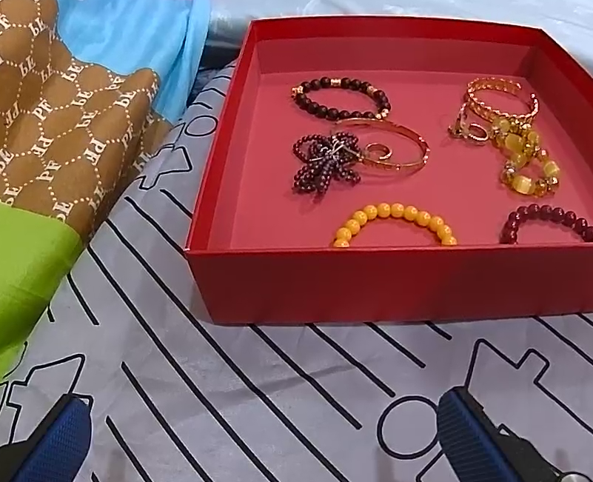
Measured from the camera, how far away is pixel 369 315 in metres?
0.188

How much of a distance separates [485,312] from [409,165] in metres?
0.102

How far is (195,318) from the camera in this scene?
20.0 cm

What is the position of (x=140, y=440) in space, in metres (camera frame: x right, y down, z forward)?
(-0.061, 0.079, 0.160)

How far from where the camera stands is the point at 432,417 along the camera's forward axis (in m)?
0.163

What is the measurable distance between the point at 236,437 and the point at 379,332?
7.4 centimetres

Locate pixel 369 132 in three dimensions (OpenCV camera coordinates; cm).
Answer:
(4.8, -7.1, 28.9)

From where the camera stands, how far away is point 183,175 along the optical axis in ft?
0.881

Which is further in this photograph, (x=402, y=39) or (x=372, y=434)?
(x=402, y=39)

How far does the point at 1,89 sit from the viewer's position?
0.750 ft

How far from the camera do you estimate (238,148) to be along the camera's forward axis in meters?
0.262

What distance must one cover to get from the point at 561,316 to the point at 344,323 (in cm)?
10.4

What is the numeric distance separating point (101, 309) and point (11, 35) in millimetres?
191

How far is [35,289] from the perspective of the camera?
0.217 m

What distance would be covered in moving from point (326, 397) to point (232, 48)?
32.9 cm

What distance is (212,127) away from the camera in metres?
0.304

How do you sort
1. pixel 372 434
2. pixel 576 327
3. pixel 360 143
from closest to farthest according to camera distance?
pixel 372 434 → pixel 576 327 → pixel 360 143

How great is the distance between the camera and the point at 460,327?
0.621 ft

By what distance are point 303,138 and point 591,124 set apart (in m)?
0.197

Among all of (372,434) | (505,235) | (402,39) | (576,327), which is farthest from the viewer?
(402,39)

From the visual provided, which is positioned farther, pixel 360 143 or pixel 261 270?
pixel 360 143

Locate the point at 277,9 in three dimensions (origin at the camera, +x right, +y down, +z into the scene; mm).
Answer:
(-13, -202, 361)
